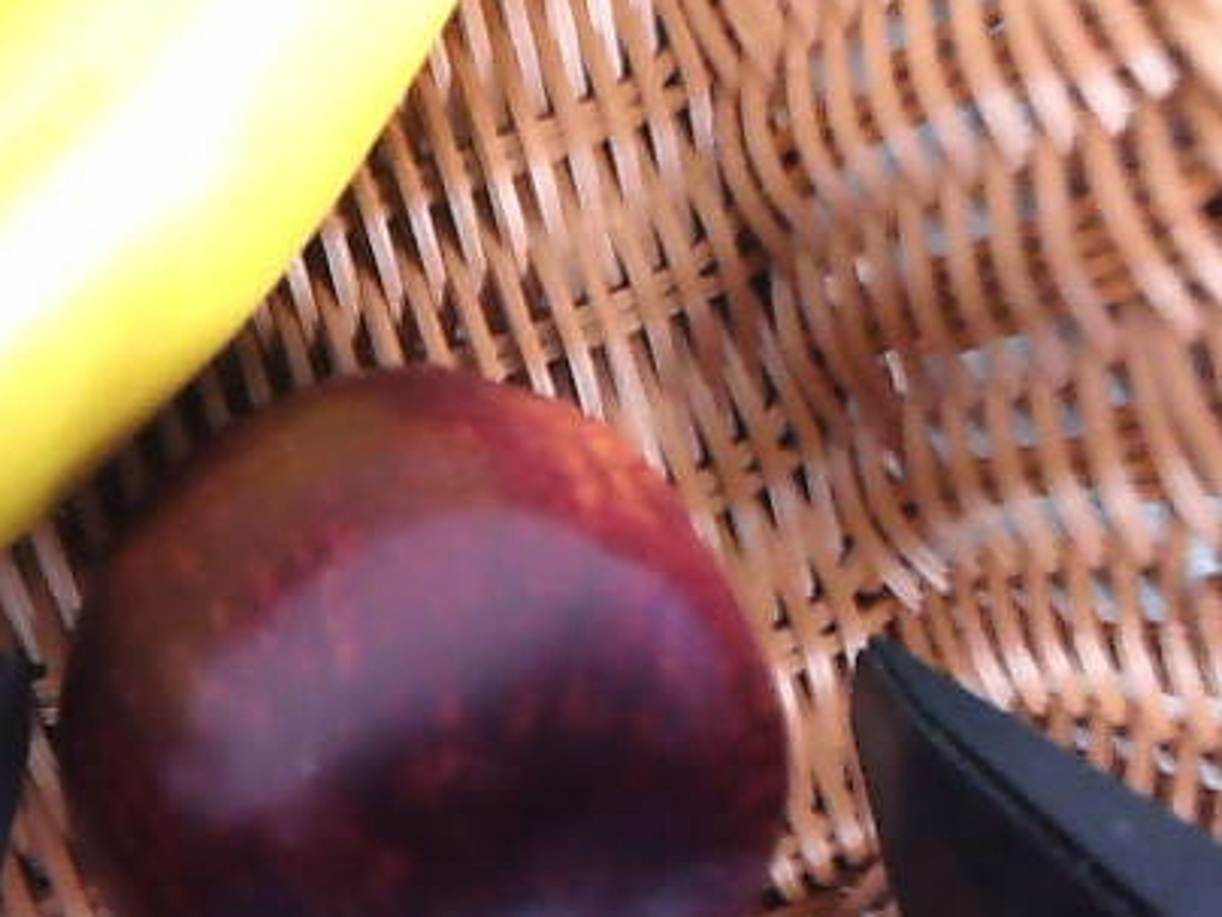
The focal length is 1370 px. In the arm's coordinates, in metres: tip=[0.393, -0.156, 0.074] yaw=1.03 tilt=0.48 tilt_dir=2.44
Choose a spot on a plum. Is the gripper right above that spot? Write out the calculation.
Plum: at (424, 721)
Spot straight below the gripper: (457, 685)
Offset right in the picture ≈ -0.005 m
Offset up in the picture ≈ 0.001 m
Picture right, in the arm's axes = (cos(yaw), sin(yaw)) = (cos(1.03), sin(1.03)) = (0.515, 0.857)
Picture up, in the arm's axes = (-sin(yaw), cos(yaw)) = (-0.857, 0.515)
Move = offset right × picture right + offset up × picture up = -0.005 × (0.515, 0.857) + 0.001 × (-0.857, 0.515) = (-0.003, -0.004) m
Target = tip + move = (0.393, -0.156) + (-0.003, -0.004) = (0.390, -0.160) m
Length of the move = √((-0.003)² + (-0.004)²) = 0.005 m
Lined up (within 0.02 m)? 0.005 < 0.02, so yes
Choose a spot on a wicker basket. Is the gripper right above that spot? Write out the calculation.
Wicker basket: at (908, 234)
Spot straight below the gripper: (457, 685)
Offset right in the picture ≈ 0.049 m
Offset up in the picture ≈ 0.045 m
Picture right, in the arm's axes = (cos(yaw), sin(yaw)) = (cos(1.03), sin(1.03)) = (0.515, 0.857)
Picture up, in the arm's axes = (-sin(yaw), cos(yaw)) = (-0.857, 0.515)
Move = offset right × picture right + offset up × picture up = 0.049 × (0.515, 0.857) + 0.045 × (-0.857, 0.515) = (-0.013, 0.065) m
Target = tip + move = (0.393, -0.156) + (-0.013, 0.065) = (0.380, -0.091) m
Length of the move = √((-0.013)² + 0.065²) = 0.066 m
Lined up (within 0.02 m)? 0.066 ≥ 0.02, so no
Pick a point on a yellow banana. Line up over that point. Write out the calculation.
Yellow banana: at (65, 174)
Spot straight below the gripper: (457, 685)
Offset right in the picture ≈ -0.033 m
Offset up in the picture ≈ 0.044 m
Picture right, in the arm's axes = (cos(yaw), sin(yaw)) = (cos(1.03), sin(1.03)) = (0.515, 0.857)
Picture up, in the arm's axes = (-sin(yaw), cos(yaw)) = (-0.857, 0.515)
Move = offset right × picture right + offset up × picture up = -0.033 × (0.515, 0.857) + 0.044 × (-0.857, 0.515) = (-0.055, -0.006) m
Target = tip + move = (0.393, -0.156) + (-0.055, -0.006) = (0.338, -0.162) m
Length of the move = √((-0.055)² + (-0.006)²) = 0.055 m
Already lined up (within 0.02 m)? 0.055 ≥ 0.02, so no
